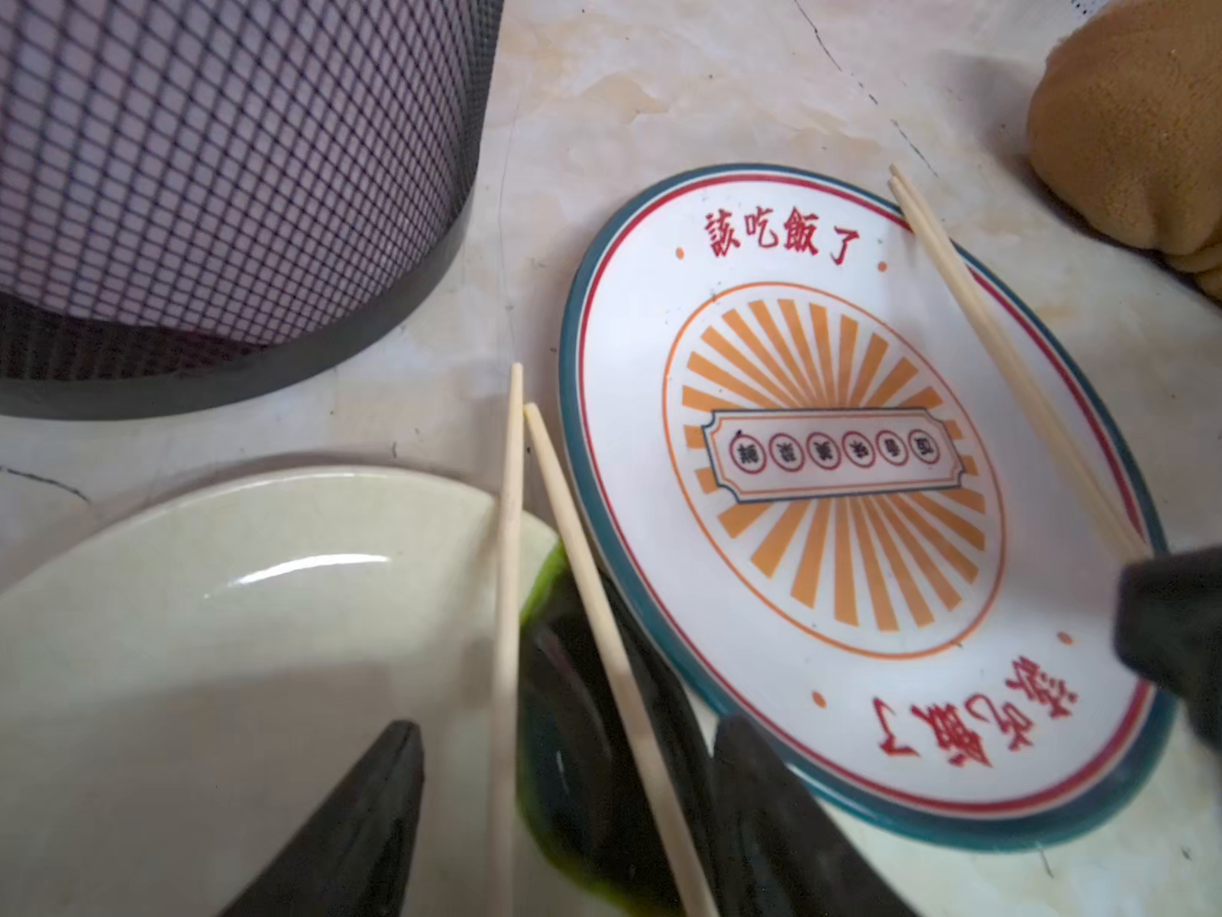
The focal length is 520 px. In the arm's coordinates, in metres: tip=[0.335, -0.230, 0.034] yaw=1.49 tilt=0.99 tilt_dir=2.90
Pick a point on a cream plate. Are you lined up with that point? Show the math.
Cream plate: at (180, 636)
Where the gripper would land if lowered vertically: (543, 746)
Gap right in the picture ≈ -0.075 m
Gap up in the picture ≈ 0.018 m
Picture right, in the arm's axes = (cos(yaw), sin(yaw)) = (cos(1.49), sin(1.49)) = (0.081, 0.997)
Picture up, in the arm's axes = (-sin(yaw), cos(yaw)) = (-0.997, 0.081)
Move = gap right × picture right + gap up × picture up = -0.075 × (0.081, 0.997) + 0.018 × (-0.997, 0.081) = (-0.024, -0.073) m
New position = tip + move = (0.335, -0.230) + (-0.024, -0.073) = (0.311, -0.303) m
Distance to move = √((-0.024)² + (-0.073)²) = 0.077 m
Lined up (within 0.02 m)? 0.077 ≥ 0.02, so no
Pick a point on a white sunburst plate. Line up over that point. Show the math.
White sunburst plate: at (571, 381)
Where the gripper would land if lowered vertically: (543, 746)
Gap right in the picture ≈ 0.002 m
Gap up in the picture ≈ 0.076 m
Picture right, in the arm's axes = (cos(yaw), sin(yaw)) = (cos(1.49), sin(1.49)) = (0.081, 0.997)
Picture up, in the arm's axes = (-sin(yaw), cos(yaw)) = (-0.997, 0.081)
Move = gap right × picture right + gap up × picture up = 0.002 × (0.081, 0.997) + 0.076 × (-0.997, 0.081) = (-0.076, 0.008) m
New position = tip + move = (0.335, -0.230) + (-0.076, 0.008) = (0.259, -0.222) m
Distance to move = √((-0.076)² + 0.008²) = 0.076 m
Lined up to begin with (within 0.02 m)? 0.076 ≥ 0.02, so no
